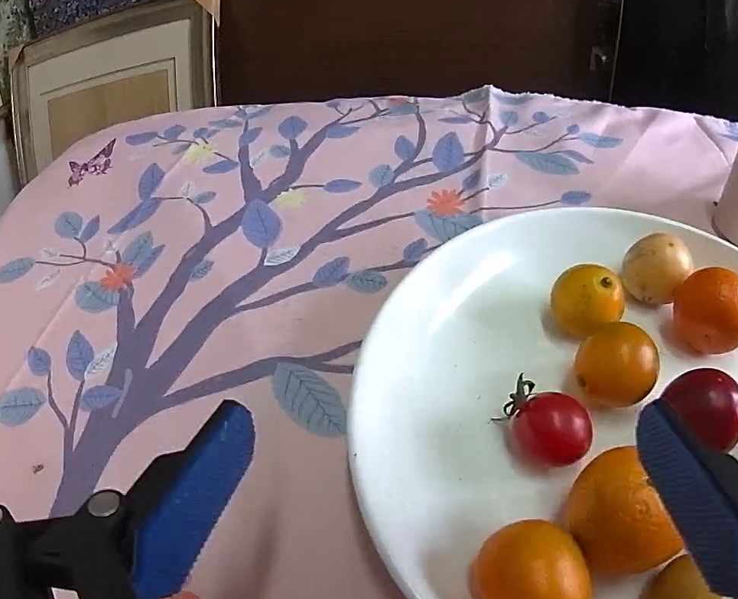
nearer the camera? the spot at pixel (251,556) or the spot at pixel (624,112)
the spot at pixel (251,556)
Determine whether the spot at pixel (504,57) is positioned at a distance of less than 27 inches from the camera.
no
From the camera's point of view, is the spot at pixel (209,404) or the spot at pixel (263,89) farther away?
the spot at pixel (263,89)
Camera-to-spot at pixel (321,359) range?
roughly 9.0 inches
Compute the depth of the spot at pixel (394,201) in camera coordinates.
roughly 12.7 inches
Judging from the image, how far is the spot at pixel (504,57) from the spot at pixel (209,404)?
roughly 37.6 inches
